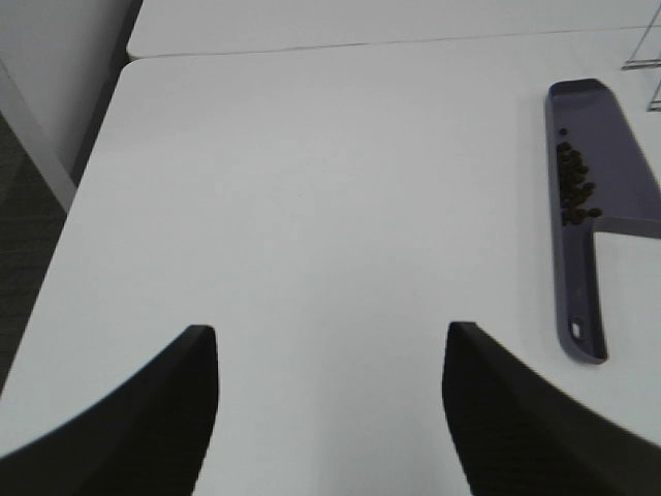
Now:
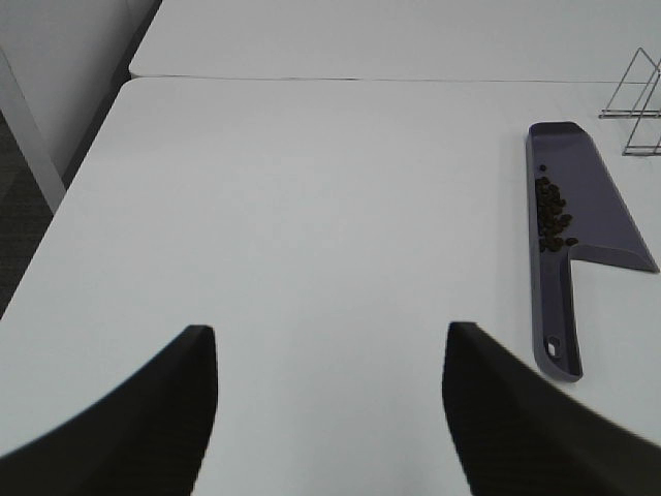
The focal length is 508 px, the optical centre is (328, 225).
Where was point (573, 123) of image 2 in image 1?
[596, 80]
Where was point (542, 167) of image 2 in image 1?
[563, 131]
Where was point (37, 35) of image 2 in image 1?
[29, 30]
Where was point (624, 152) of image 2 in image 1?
[649, 108]
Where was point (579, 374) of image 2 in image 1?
[605, 357]
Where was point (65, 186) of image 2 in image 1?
[75, 184]
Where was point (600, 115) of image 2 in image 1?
[624, 66]
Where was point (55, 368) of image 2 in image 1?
[84, 376]
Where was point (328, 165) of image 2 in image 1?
[339, 145]
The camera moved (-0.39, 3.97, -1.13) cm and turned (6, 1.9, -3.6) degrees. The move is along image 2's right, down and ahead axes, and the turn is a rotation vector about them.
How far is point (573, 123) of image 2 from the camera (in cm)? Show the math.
Match in image 1: (596, 80)
Lens distortion: small
With the camera's turn undone = (596, 80) rotated by (-6, -1.9, 3.6) degrees = (576, 154)
Disparity in y = 154 - 123 = 31 px
Pixels from centre = 154 - 225 = -71 px
Depth = (focal length * move down - pixels from centre * move ahead) / disparity = (508 * 3.97 - (-71) * (-1.13)) / 31 = (2016.76 - 80.23) / 31 = 1936.53 / 31 = 62.5 cm
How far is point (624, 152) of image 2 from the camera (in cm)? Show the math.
Match in image 1: (649, 108)
Lens distortion: small
With the camera's turn undone = (649, 108) rotated by (-6, -1.9, 3.6) degrees = (626, 184)
Disparity in y = 184 - 152 = 32 px
Pixels from centre = 184 - 225 = -41 px
Depth = (focal length * move down - pixels from centre * move ahead) / disparity = (508 * 3.97 - (-41) * (-1.13)) / 32 = (2016.76 - 46.33) / 32 = 1970.43 / 32 = 61.6 cm
